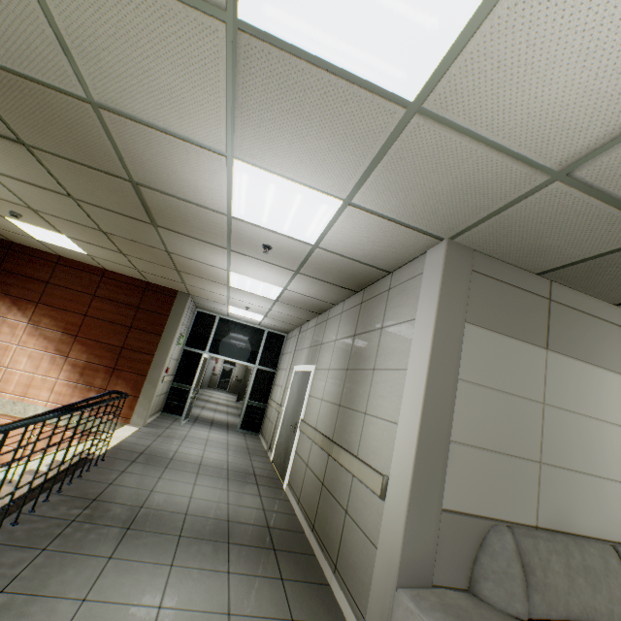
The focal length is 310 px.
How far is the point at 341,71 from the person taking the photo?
160 centimetres

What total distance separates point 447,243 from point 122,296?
750 cm

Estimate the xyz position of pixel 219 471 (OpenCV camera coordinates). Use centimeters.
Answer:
(-159, 282, 545)

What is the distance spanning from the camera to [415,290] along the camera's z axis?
10.2ft

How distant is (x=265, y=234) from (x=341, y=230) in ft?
3.18

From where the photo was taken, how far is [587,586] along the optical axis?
7.45 ft

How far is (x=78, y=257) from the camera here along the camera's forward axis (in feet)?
23.2

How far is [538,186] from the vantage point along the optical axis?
6.58ft

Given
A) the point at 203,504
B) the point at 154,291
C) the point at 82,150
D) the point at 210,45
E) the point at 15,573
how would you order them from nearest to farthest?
the point at 210,45 < the point at 15,573 < the point at 82,150 < the point at 203,504 < the point at 154,291

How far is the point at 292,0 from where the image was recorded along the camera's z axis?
1.35 meters

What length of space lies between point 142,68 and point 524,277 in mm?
3464

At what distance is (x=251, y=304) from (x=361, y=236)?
4658 mm

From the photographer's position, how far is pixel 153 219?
4.02 metres

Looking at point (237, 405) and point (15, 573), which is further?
point (237, 405)

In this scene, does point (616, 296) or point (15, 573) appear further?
point (616, 296)

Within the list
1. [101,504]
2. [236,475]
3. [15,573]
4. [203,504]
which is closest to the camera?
[15,573]

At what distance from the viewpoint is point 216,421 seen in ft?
33.6

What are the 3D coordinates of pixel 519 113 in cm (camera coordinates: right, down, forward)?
(106, -100, 157)

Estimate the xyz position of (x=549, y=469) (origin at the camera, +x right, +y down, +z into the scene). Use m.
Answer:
(2.06, 1.37, 2.67)

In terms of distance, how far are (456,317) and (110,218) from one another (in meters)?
4.56

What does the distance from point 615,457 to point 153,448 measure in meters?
6.53

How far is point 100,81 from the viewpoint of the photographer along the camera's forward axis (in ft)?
6.69

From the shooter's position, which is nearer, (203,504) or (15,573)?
(15,573)
